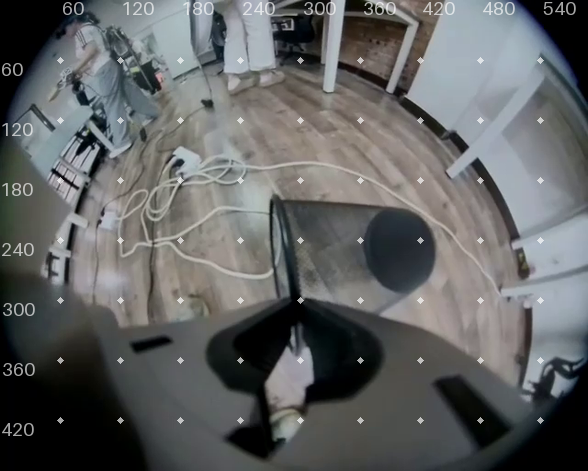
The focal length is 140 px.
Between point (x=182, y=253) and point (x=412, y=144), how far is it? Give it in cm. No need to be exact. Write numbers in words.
One hundred thirteen centimetres
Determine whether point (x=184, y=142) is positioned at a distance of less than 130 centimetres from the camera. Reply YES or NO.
YES
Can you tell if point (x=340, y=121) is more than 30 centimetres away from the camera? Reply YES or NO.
YES
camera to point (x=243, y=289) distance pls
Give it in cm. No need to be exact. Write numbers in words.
Thirty-three centimetres
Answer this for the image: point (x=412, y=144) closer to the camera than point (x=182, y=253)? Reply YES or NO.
NO
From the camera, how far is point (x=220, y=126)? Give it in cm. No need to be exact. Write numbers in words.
Fifty-eight centimetres
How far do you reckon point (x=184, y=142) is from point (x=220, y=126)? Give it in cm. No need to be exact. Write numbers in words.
Twenty-two centimetres
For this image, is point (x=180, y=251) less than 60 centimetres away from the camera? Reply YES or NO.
YES
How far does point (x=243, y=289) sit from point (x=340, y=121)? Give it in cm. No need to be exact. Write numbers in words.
Eighty-three centimetres
